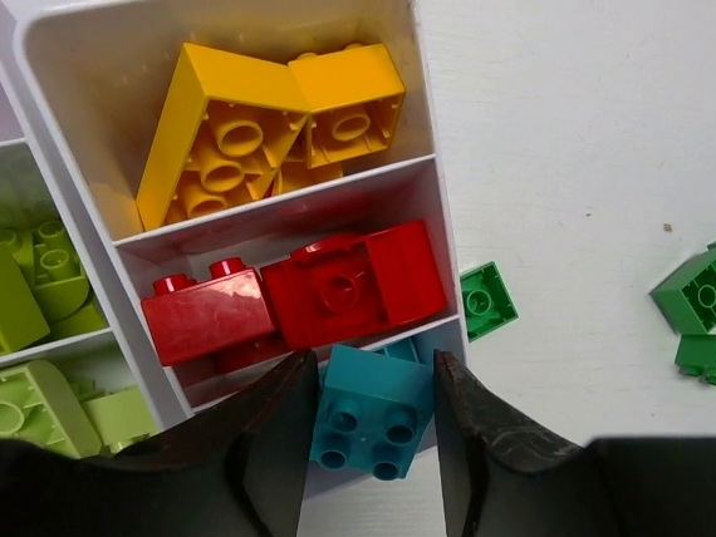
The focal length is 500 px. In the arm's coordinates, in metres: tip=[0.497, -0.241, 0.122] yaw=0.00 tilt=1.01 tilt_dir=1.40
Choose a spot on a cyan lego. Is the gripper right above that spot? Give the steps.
Cyan lego: pixel (374, 408)
Spot straight below the gripper: (374, 361)
Gap right in the picture: about -0.001 m
Gap up in the picture: about -0.013 m
Picture right, in the arm's axes = (cos(yaw), sin(yaw)) = (cos(0.00), sin(0.00)) = (1.000, 0.000)
Picture up, in the arm's axes = (-sin(yaw), cos(yaw)) = (0.000, 1.000)
Move = gap right * picture right + gap up * picture up = -0.001 * (1.000, 0.000) + (-0.013) * (0.000, 1.000) = (-0.001, -0.013) m
Goal = tip + move = (0.497, -0.241) + (-0.001, -0.013) = (0.496, -0.254) m
Distance to move = sqrt((-0.001)^2 + (-0.013)^2) = 0.013 m
Lined up (within 0.02 m)? 0.013 < 0.02, so yes
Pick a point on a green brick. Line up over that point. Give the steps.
Green brick: pixel (712, 358)
Spot straight below the gripper: (374, 361)
Gap right in the picture: about 0.211 m
Gap up in the picture: about 0.001 m
Picture right, in the arm's axes = (cos(yaw), sin(yaw)) = (cos(0.00), sin(0.00)) = (1.000, 0.000)
Picture up, in the arm's axes = (-sin(yaw), cos(yaw)) = (0.000, 1.000)
Move = gap right * picture right + gap up * picture up = 0.211 * (1.000, 0.000) + 0.001 * (0.000, 1.000) = (0.211, 0.001) m
Goal = tip + move = (0.497, -0.241) + (0.211, 0.001) = (0.708, -0.240) m
Distance to move = sqrt(0.211^2 + 0.001^2) = 0.211 m
Lined up before the move (within 0.02 m)? 0.211 >= 0.02, so no
